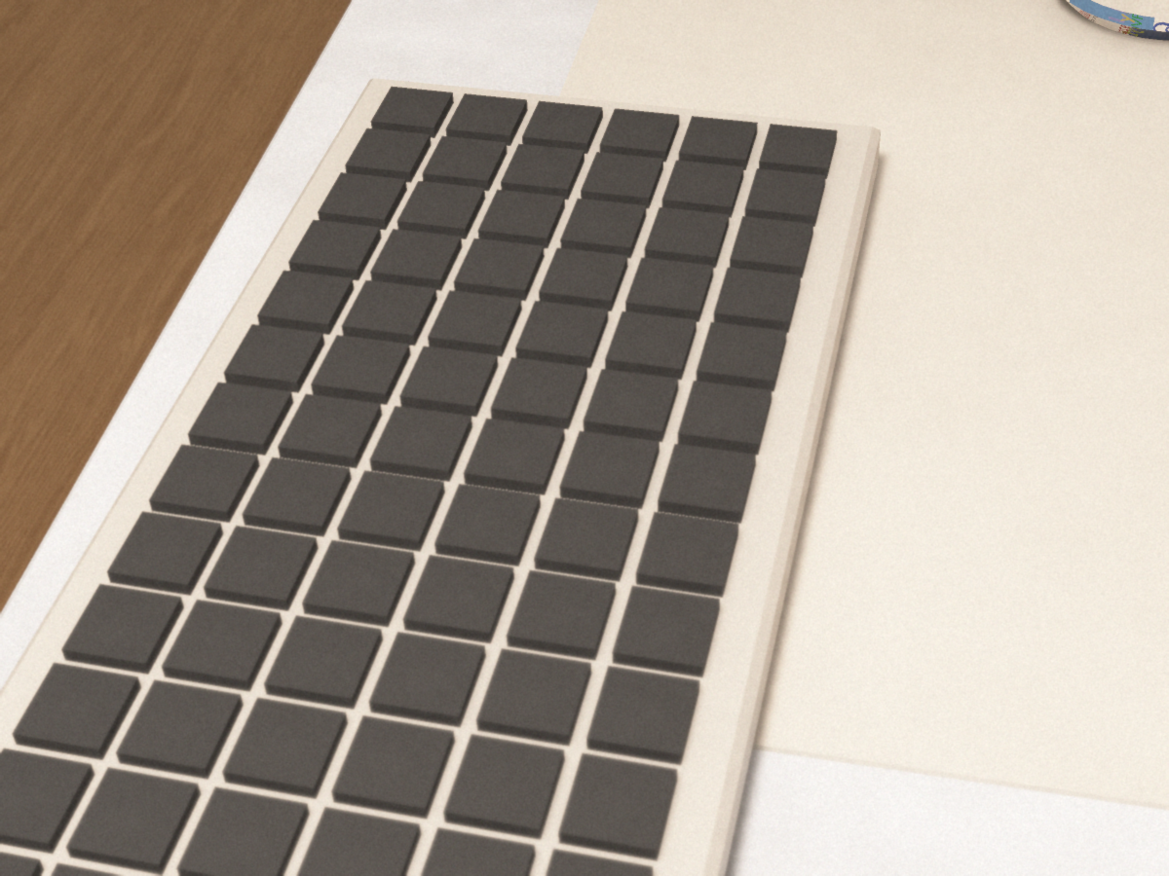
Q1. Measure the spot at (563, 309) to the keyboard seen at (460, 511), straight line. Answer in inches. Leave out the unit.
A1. 2.5

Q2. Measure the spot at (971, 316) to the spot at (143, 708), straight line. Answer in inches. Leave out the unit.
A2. 7.9

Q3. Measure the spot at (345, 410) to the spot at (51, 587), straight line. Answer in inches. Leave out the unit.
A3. 2.6

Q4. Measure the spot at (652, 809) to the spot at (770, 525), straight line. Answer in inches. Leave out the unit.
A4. 2.7

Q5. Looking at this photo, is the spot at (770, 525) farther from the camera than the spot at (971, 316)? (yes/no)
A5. No.

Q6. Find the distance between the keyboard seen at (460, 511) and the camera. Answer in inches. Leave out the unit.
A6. 13.4

